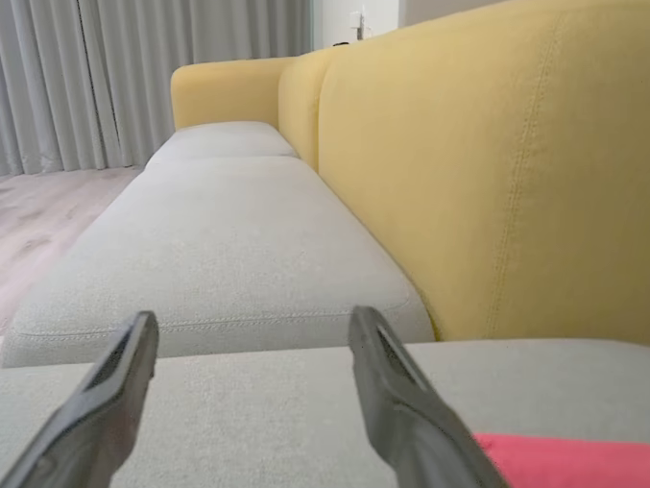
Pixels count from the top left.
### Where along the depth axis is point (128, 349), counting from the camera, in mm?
approximately 90 mm

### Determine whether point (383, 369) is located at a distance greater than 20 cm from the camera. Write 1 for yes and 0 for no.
0

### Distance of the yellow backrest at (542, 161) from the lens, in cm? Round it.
approximately 51 cm

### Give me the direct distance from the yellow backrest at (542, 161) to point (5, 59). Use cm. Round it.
approximately 376 cm

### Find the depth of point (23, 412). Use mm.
approximately 316 mm

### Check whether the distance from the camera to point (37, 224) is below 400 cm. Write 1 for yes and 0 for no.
1

